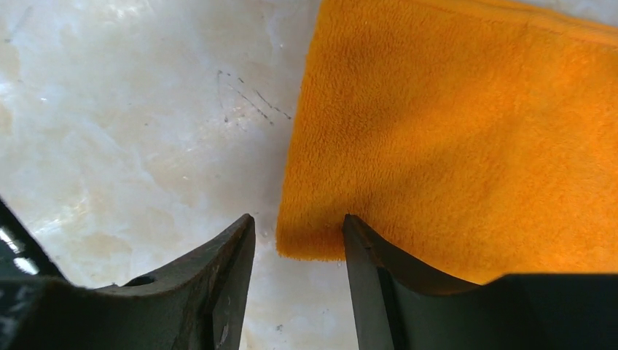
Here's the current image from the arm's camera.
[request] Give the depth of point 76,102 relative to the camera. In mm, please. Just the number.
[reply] 145
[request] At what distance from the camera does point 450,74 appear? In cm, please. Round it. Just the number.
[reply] 14
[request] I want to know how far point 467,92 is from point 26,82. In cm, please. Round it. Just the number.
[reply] 20
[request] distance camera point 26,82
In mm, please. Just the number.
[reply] 142
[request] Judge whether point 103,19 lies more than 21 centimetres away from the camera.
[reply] nope
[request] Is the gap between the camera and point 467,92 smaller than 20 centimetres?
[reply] yep
